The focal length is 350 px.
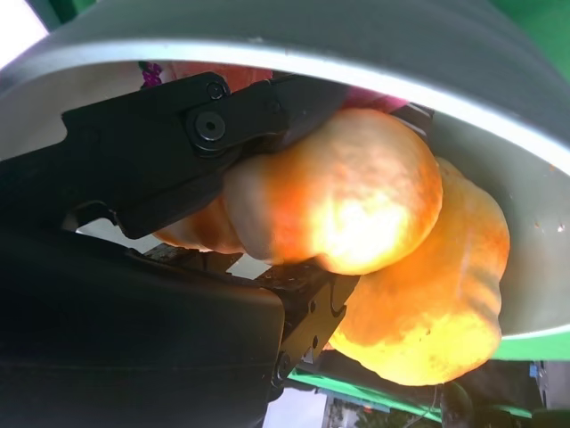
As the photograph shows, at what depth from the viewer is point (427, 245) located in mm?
124

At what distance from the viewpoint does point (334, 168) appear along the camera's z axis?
0.094 metres

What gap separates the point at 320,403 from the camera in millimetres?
1647

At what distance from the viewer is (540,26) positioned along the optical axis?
11.8cm
